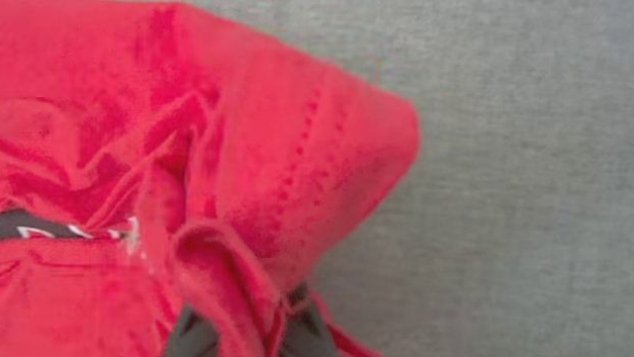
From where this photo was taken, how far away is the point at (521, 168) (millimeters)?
177 mm
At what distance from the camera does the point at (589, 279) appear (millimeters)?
173 mm
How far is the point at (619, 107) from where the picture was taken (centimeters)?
17.8 cm
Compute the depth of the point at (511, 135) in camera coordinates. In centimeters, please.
17.9 cm
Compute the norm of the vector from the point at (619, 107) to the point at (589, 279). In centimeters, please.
5.7 cm
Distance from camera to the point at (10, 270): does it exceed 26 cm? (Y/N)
N
